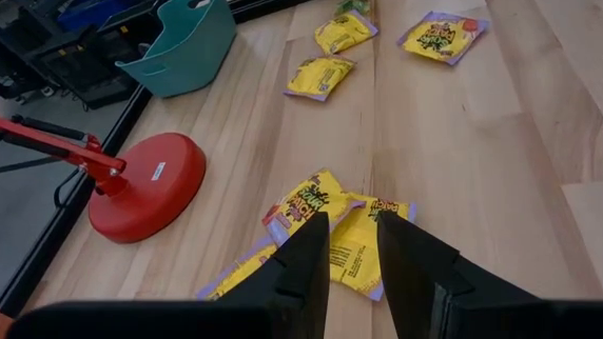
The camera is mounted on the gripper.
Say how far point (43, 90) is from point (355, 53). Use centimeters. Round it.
I'd say 400 centimeters.
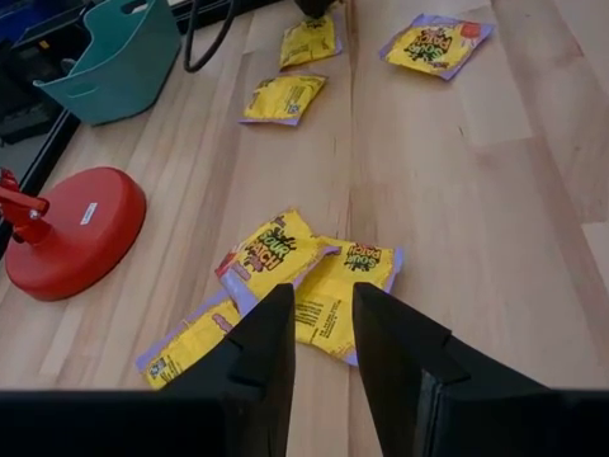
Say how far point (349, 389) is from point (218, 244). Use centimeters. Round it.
I'd say 16 centimeters.
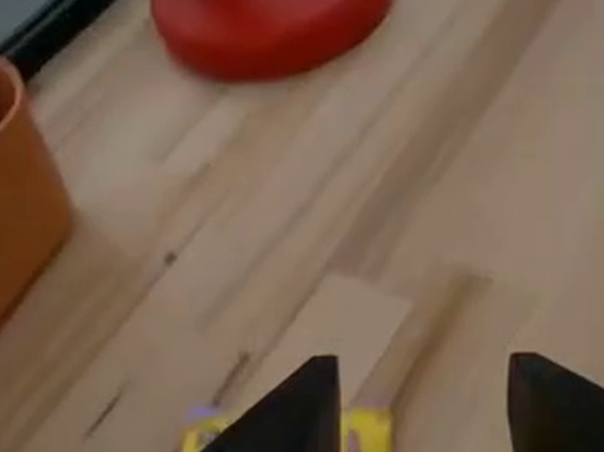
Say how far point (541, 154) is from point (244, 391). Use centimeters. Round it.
I'd say 17 centimeters.
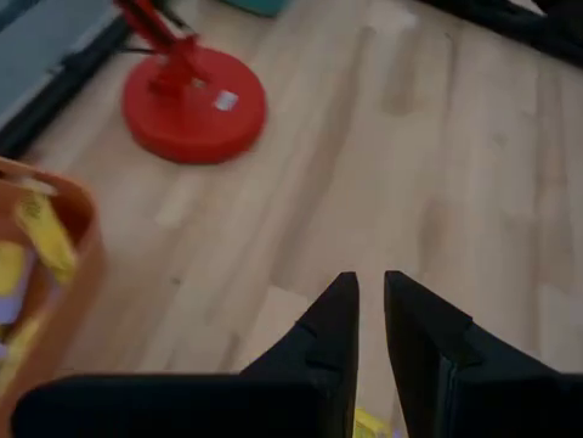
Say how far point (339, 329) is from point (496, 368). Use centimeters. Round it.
I'd say 3 centimeters.
